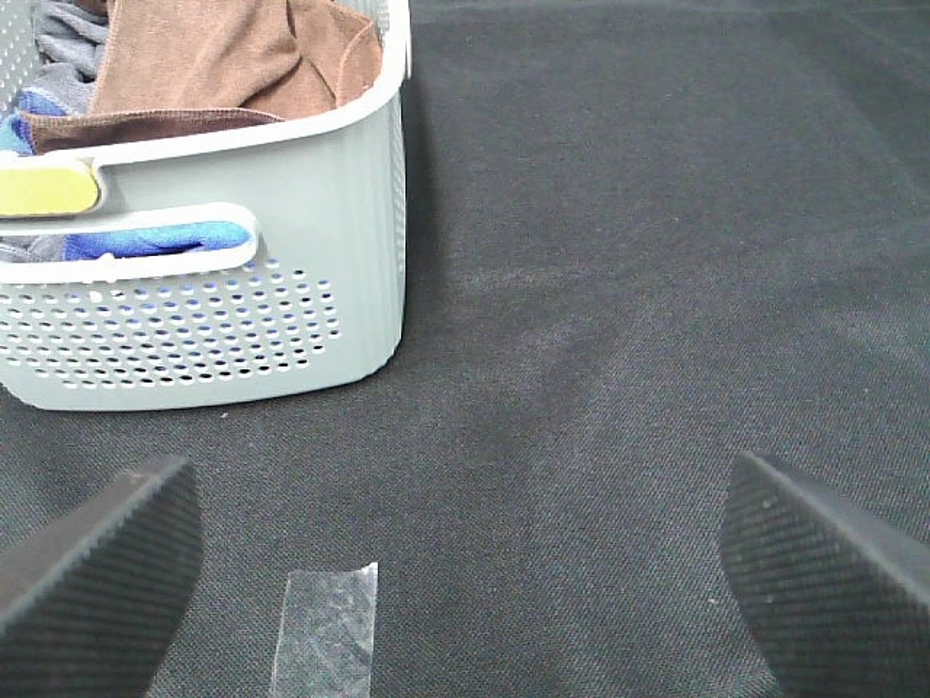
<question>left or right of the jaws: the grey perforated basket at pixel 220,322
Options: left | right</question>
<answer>left</answer>
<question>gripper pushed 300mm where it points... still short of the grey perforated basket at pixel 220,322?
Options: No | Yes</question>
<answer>No</answer>
